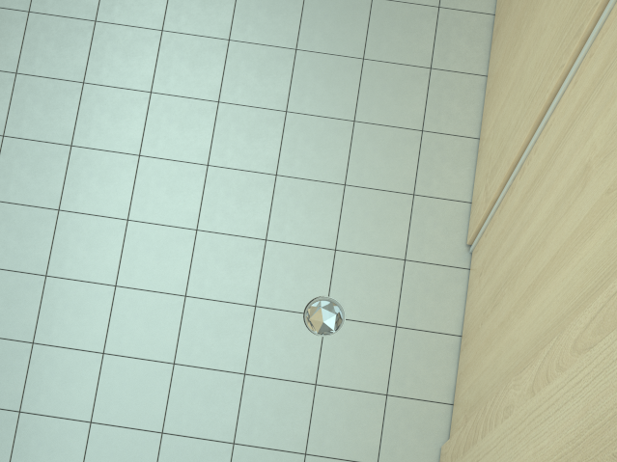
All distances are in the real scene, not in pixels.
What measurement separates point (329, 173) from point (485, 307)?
1080 mm

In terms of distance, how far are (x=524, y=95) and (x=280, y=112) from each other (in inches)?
49.6

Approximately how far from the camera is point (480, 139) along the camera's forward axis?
166 inches

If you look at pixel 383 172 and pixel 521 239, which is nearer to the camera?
pixel 521 239

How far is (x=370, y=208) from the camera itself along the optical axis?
160 inches

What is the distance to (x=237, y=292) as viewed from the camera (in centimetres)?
386

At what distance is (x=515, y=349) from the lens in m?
2.82

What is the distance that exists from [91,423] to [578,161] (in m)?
2.21

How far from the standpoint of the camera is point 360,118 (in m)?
4.27

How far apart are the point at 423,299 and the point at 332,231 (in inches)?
20.6

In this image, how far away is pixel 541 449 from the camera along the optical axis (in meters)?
2.18

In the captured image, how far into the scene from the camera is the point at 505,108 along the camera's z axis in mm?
3755

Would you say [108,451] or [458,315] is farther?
[458,315]

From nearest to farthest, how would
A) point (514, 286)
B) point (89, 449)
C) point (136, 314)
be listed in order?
point (514, 286) < point (89, 449) < point (136, 314)

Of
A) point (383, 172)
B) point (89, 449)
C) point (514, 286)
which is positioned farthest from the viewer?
point (383, 172)

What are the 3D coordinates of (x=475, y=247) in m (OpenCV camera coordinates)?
(0.75, 0.08, 3.94)

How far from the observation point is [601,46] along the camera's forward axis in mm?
2665

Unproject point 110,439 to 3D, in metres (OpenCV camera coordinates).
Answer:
(-0.87, 0.87, 3.52)

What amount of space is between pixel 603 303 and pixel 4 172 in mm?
2972

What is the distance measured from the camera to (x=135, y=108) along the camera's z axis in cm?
424

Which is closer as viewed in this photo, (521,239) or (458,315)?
(521,239)

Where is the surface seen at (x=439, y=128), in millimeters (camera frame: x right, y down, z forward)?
(611, -444, 4270)

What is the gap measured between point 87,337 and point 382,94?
181 centimetres
